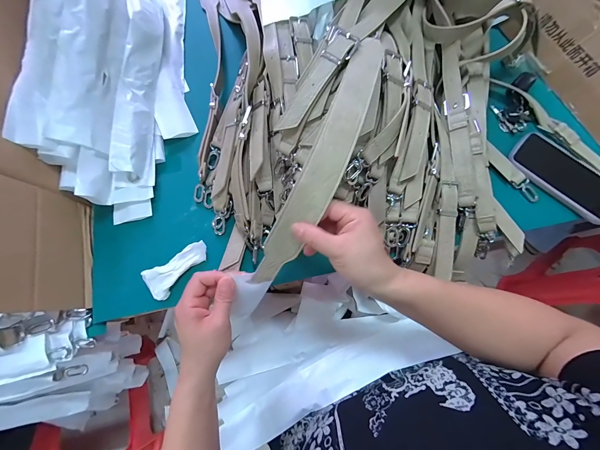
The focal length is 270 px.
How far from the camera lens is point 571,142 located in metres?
0.459

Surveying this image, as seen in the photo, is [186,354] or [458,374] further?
[186,354]

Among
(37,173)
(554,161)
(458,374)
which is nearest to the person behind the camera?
(458,374)

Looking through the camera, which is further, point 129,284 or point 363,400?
point 129,284

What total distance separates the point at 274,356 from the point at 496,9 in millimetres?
662

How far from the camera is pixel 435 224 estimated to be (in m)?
0.404

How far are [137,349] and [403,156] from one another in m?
0.846

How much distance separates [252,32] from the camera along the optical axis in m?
0.418

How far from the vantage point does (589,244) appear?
43.18 inches

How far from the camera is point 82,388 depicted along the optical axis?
19.50 inches

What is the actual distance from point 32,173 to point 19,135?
0.051 meters

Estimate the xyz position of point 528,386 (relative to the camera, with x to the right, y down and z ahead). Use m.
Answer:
(0.183, 0.130, 0.215)

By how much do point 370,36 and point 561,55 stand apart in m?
0.419

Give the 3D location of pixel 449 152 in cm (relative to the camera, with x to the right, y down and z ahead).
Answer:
(22.6, -11.0, 40.7)

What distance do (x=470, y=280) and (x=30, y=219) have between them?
1.340 m

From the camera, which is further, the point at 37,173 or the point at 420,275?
the point at 37,173

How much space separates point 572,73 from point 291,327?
0.707 meters

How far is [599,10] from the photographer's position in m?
0.463

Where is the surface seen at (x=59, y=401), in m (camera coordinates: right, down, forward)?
(-0.425, 0.313, 0.476)

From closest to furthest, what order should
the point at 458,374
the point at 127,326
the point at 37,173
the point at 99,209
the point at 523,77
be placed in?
the point at 458,374, the point at 37,173, the point at 99,209, the point at 523,77, the point at 127,326

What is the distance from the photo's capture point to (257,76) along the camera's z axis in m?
0.409

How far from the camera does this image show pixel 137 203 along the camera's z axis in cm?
42.6

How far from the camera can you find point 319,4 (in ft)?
1.450
